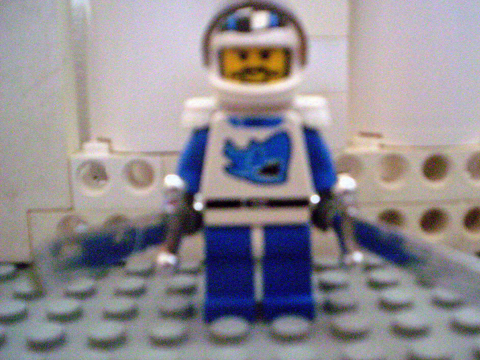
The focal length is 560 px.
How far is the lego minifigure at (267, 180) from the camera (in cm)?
7.9
